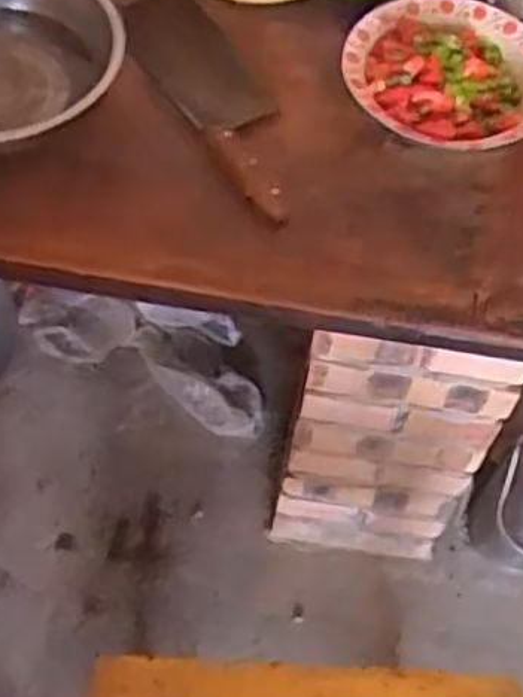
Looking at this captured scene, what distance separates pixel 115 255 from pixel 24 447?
0.648 meters

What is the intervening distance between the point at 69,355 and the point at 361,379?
60.7 centimetres

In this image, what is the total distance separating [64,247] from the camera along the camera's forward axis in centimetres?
81.7

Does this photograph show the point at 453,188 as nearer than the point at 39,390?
Yes

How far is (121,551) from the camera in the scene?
4.276ft

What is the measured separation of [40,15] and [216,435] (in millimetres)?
681

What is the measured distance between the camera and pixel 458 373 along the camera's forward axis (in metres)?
0.988

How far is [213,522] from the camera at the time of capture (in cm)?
139.0

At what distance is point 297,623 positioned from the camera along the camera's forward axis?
129.6 centimetres

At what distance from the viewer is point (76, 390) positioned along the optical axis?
1491mm

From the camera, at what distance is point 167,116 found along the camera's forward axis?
2.990ft

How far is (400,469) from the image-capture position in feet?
3.783

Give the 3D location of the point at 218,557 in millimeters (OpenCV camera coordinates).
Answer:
(-64, 310, 1370)

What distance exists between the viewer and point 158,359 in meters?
1.453

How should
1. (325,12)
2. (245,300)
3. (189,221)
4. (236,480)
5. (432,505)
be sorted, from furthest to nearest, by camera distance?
(236,480), (432,505), (325,12), (189,221), (245,300)

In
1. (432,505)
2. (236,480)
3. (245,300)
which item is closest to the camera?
(245,300)

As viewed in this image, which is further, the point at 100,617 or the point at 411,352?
the point at 100,617

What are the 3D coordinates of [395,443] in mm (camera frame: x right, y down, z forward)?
(160, 114, 1110)

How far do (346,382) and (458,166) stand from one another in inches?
10.45

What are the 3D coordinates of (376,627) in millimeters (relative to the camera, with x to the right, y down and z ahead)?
(158, 386, 1266)

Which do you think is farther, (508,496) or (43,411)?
(43,411)

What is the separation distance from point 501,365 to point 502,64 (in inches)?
11.82

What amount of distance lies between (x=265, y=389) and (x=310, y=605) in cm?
37.4
